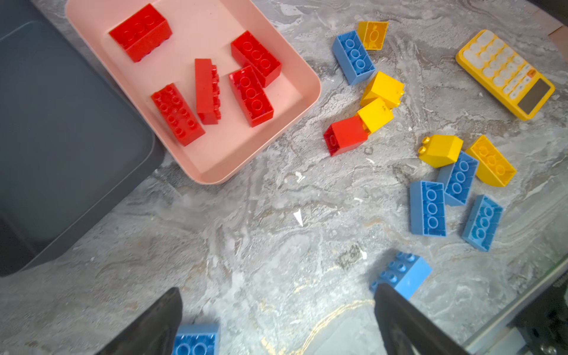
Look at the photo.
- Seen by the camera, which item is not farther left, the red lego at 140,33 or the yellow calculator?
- the yellow calculator
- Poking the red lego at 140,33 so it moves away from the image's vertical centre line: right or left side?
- right
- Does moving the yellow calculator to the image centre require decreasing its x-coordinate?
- yes
